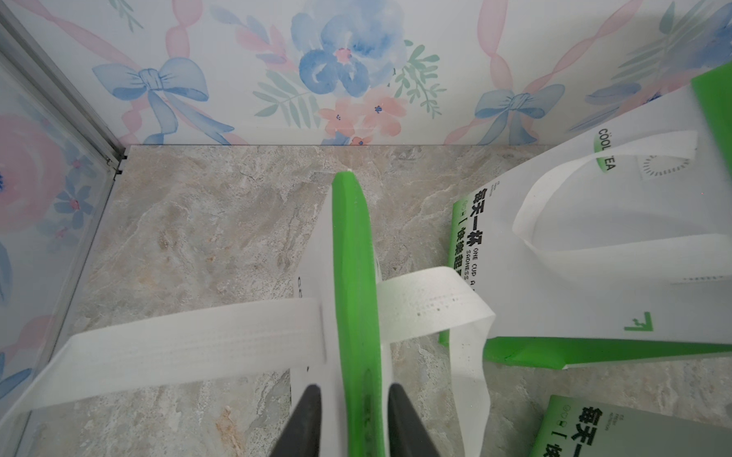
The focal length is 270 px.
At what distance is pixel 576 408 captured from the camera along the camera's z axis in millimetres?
296

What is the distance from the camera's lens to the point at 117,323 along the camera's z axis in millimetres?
317

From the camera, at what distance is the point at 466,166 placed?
509 millimetres

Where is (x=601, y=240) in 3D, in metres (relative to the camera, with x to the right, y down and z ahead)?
(0.196, 0.010, 0.237)

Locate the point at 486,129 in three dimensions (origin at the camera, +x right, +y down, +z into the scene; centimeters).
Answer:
(22.4, -17.2, 53.0)

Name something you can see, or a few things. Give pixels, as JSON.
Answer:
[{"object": "upright bag", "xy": [353, 265]}]

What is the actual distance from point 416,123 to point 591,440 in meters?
0.450

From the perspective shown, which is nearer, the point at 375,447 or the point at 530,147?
the point at 375,447

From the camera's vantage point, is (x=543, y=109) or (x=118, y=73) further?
(x=543, y=109)

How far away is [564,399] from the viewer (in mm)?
313

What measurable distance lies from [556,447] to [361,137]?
47.4 centimetres

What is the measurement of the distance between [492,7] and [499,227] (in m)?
0.265

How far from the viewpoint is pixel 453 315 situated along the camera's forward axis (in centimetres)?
12.3

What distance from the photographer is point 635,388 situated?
365 millimetres

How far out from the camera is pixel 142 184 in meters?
0.409

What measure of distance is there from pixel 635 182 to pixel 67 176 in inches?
26.34

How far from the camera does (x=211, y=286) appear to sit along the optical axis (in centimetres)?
35.3
